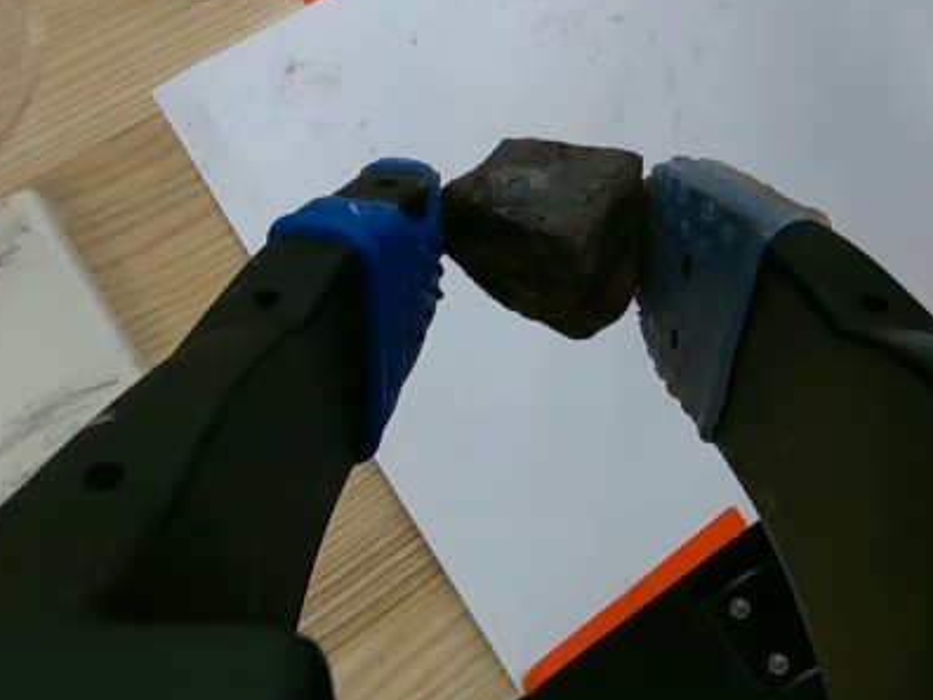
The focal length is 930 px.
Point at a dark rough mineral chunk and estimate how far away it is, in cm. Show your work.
Position in the image: (545, 220)
Edge pixels: (530, 315), (552, 142)
Apparent span = sqrt((552 - 530)^2 + (315 - 142)^2) = 174 px
Real span ≈ 2.8 cm
Distance = focal length * real span / apparent span = 930 * 2.8 / 174 = 15.0 cm
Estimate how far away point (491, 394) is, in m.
0.27
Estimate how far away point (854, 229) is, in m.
0.29
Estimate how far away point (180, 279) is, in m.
0.28
